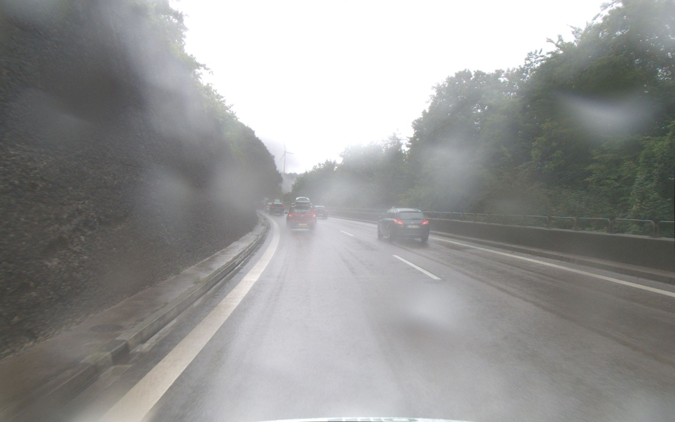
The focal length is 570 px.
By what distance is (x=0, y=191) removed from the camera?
5610mm

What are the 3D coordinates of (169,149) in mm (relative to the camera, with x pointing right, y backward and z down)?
(-4134, -13521, -1309)

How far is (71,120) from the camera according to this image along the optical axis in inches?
306

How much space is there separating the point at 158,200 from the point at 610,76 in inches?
1251

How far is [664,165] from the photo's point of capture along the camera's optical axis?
25131 mm

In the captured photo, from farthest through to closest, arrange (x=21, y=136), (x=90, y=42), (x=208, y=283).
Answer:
(x=208, y=283) > (x=90, y=42) > (x=21, y=136)

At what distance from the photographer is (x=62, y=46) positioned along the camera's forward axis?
27.0 ft

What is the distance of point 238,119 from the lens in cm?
2558

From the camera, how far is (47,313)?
19.2ft

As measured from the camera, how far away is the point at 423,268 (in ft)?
47.3

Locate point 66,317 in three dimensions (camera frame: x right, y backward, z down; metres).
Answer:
(-2.98, -6.12, 1.13)

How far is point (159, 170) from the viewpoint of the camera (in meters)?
11.7

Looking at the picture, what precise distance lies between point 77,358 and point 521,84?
157ft

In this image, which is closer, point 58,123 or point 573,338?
point 573,338

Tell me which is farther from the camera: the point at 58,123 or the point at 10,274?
the point at 58,123

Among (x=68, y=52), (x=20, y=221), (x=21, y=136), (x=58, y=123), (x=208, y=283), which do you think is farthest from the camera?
(x=208, y=283)

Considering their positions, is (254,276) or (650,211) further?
(650,211)

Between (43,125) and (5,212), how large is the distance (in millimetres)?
1771

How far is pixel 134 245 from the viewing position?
357 inches

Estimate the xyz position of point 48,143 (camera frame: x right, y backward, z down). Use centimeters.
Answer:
(-366, -705, -76)

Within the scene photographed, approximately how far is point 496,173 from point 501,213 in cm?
1069

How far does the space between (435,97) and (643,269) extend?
176 feet

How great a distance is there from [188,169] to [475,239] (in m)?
14.5
